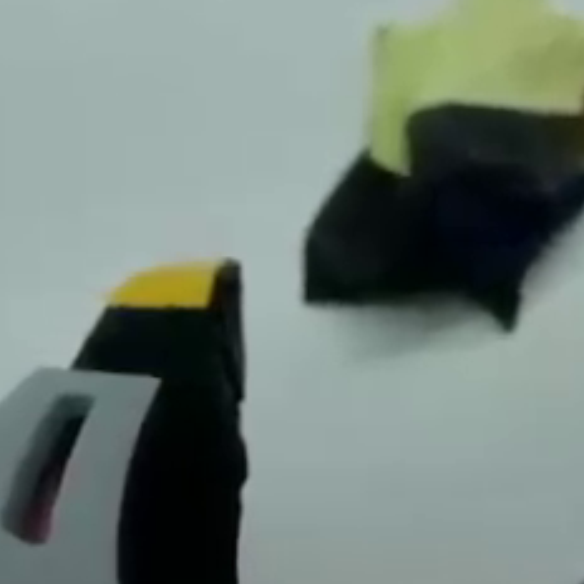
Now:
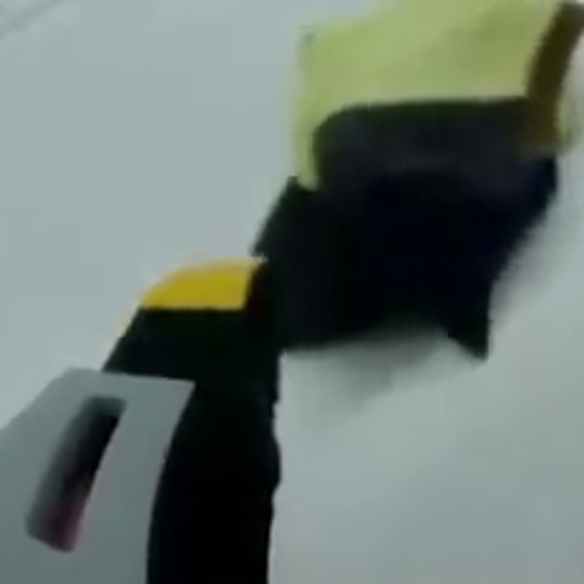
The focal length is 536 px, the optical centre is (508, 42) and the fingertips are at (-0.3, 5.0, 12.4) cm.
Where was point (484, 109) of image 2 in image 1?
[544, 121]
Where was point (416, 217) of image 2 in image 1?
[483, 204]
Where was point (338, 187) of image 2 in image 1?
[423, 172]
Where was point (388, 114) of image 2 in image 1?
[466, 113]
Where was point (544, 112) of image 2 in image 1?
out of view
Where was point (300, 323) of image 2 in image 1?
[352, 283]
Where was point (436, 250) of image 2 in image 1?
[489, 233]
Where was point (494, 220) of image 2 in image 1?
[535, 216]
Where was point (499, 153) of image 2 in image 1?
[553, 160]
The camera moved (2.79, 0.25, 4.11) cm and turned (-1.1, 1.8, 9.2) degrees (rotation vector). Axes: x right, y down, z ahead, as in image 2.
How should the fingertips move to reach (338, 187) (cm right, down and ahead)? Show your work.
Same point in image 1: (423, 172)
Lens distortion: too large to triangulate
Depth by eye: about 17.9 cm
Right of the camera: about -6.0 cm
Down from the camera: about 5.2 cm
From the fingertips = (right, down, depth) - fingertips = (-6.0, 5.2, 17.9) - (-0.3, 5.0, 12.4) = (-5.7, 0.2, 5.5) cm
Is that point where the fingertips would close? no
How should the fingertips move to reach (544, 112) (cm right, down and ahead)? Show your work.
Same point in image 1: out of view, so can't triangulate
Depth by eye: about 26.2 cm
Right of the camera = (x - centre x) * depth / focal length = (544 - 508) * 26.2 / 536 = 1.8 cm
Down from the camera = (y - centre y) * depth / focal length = (112 - 42) * 26.2 / 536 = 3.4 cm
From the fingertips = (right, down, depth) - fingertips = (1.8, 3.4, 26.2) - (-0.3, 5.0, 12.4) = (2.1, -1.6, 13.8) cm
Is that point where the fingertips would close? no
